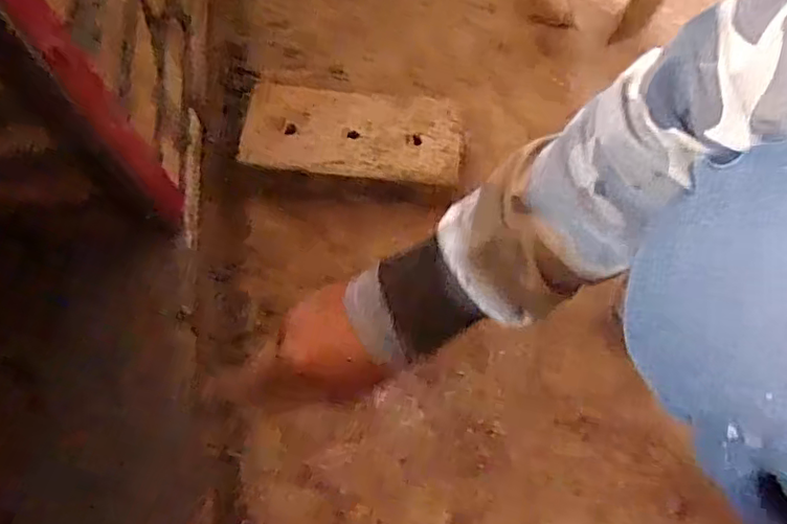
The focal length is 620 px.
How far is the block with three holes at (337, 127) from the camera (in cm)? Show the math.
Edge pixels: (243, 123), (463, 144)
Actual span: about 24.2 cm
Apparent span = sqrt((463 - 243)^2 + (144 - 123)^2) = 221 px
Distance from the camera = focal length * actual span / apparent span = 620 * 24.2 / 221 = 67.9 cm
